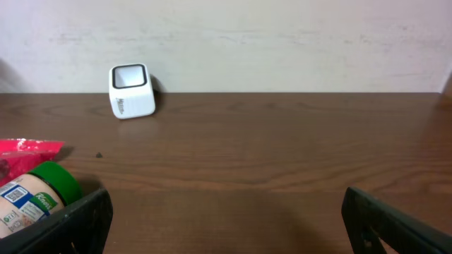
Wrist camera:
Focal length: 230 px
Give the along-axis distance from the fingertip plane to the barcode at x=18, y=193.
0.104 m
Give the along-axis distance from the fingertip plane to the jar at x=44, y=190.
0.119 m
To grab the barcode at x=18, y=193, do I steer left or right?
left
Please say if the jar at x=44, y=190 is on the left or right of the tool.
left
